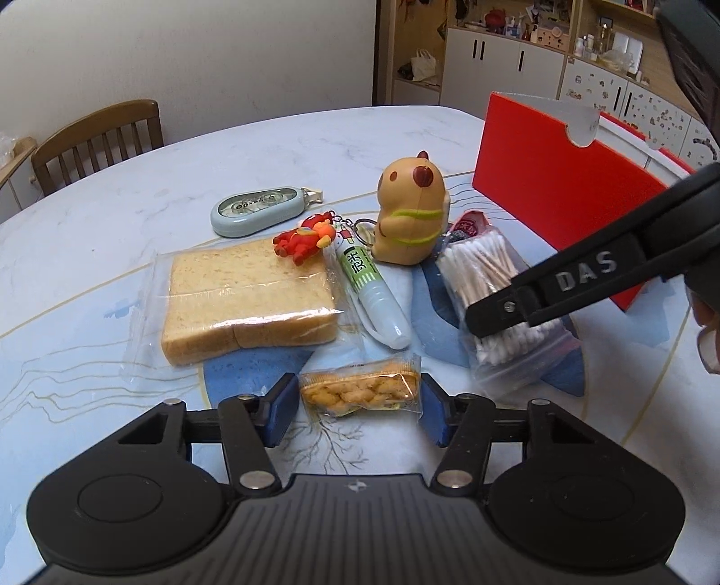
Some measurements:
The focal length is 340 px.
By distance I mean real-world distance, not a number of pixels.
Q1. I'm wondering how far the point at x=371, y=550 is from the point at x=525, y=120.
A1. They're about 30.7 centimetres apart.

Q2. Please tell me the depth of the point at x=377, y=336 as seen from the camera.
A2. Close to 18.0 centimetres.

Q3. Taking depth into account, what's the distance between the snack packet at pixel x=360, y=391 and the point at x=572, y=95?
A3. Approximately 210.4 centimetres.

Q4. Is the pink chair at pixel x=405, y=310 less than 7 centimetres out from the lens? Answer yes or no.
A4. I can't tell, because I don't see any pink chair.

